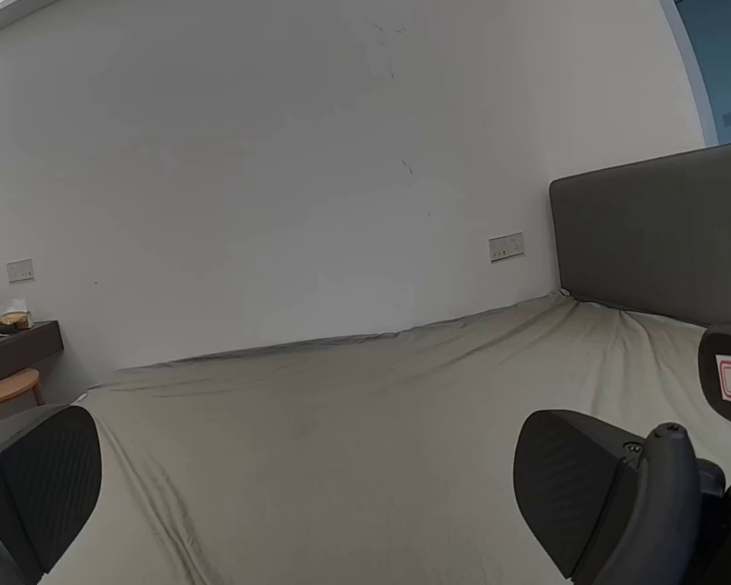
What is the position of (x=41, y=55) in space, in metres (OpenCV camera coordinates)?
(-1.519, -1.078, 1.040)

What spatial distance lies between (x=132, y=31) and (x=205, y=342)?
1417 mm

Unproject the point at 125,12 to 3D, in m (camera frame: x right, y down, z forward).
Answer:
(-1.051, -1.238, 1.097)

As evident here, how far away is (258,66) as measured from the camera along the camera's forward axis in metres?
1.267

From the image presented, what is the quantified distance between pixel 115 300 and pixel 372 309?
1070 mm

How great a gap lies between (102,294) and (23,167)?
73.7 cm

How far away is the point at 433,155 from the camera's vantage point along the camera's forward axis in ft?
4.757

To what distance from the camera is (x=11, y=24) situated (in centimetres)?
94.5

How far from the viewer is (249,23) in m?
1.224

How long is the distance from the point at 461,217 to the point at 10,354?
1.874m

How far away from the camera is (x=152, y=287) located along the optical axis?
134.0 cm

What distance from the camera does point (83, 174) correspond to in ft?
3.950

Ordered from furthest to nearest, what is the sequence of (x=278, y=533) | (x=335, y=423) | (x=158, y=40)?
(x=158, y=40) > (x=335, y=423) > (x=278, y=533)

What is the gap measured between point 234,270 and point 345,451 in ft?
2.932

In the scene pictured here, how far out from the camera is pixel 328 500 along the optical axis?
601 mm

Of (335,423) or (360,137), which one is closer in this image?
(335,423)

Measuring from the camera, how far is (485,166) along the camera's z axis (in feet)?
4.909

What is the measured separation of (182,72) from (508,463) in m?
1.674

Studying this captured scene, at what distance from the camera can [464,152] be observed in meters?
1.471

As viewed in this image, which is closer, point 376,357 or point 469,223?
point 376,357

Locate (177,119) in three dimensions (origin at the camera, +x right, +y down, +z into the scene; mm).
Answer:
(-746, -681, 1244)

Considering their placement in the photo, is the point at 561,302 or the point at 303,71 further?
the point at 561,302

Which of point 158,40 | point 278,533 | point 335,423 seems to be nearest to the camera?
point 278,533
